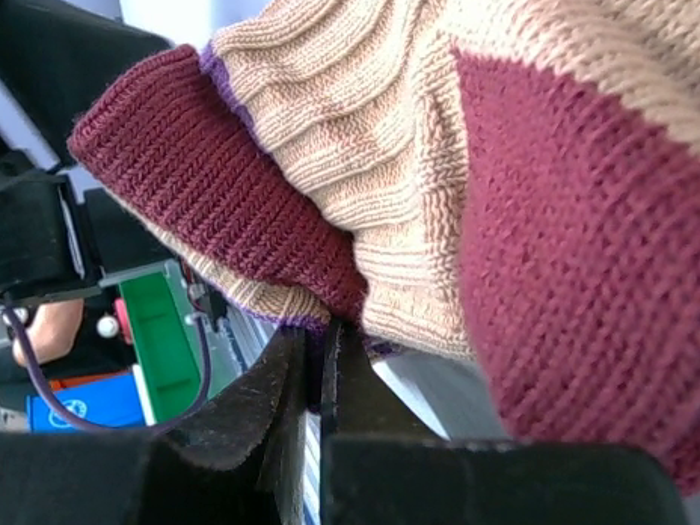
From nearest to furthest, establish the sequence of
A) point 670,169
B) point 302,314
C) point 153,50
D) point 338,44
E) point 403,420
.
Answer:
point 670,169 < point 403,420 < point 338,44 < point 302,314 < point 153,50

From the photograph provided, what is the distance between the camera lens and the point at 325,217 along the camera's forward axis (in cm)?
12.4

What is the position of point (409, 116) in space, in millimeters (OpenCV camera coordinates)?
(9, -23, 92)

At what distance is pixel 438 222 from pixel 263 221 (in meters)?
0.04

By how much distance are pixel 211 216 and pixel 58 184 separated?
0.31 metres

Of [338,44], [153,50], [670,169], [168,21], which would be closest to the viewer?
[670,169]

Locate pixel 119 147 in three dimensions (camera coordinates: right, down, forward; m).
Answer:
(-0.047, -0.024, 0.120)

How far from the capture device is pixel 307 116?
0.11m

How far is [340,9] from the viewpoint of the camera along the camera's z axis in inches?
3.96

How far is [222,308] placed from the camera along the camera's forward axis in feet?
1.30

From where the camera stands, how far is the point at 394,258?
10.6cm

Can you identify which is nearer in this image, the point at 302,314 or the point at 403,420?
the point at 403,420

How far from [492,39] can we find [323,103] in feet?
0.17

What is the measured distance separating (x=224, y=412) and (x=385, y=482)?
0.06m

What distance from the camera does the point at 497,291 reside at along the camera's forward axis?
6.0cm

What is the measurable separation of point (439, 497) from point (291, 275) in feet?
0.31

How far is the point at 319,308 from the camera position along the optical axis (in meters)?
0.13

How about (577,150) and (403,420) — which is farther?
(403,420)

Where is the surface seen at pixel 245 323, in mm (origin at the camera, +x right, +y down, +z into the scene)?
(-61, 35, 343)

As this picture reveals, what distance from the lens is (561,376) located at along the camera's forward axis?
54 millimetres

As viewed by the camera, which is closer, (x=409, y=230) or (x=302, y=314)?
(x=409, y=230)

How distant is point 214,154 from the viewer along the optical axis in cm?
12.2

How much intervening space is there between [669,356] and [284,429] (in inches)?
1.87
